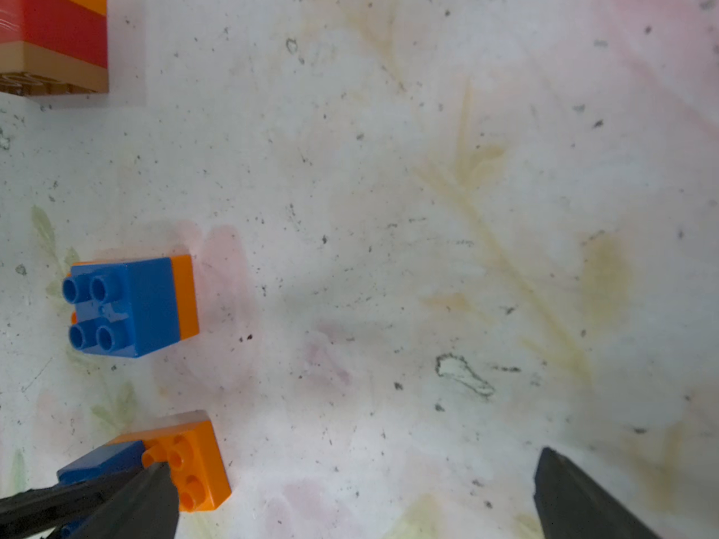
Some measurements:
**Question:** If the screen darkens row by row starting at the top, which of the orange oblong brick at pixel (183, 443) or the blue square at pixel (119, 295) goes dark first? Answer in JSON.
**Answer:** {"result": "the blue square"}

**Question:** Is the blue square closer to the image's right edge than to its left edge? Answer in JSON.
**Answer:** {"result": "no"}

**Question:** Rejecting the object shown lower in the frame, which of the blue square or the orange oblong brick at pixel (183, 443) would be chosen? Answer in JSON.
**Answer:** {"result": "the blue square"}

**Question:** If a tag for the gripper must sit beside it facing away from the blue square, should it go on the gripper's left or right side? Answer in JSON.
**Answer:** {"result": "right"}

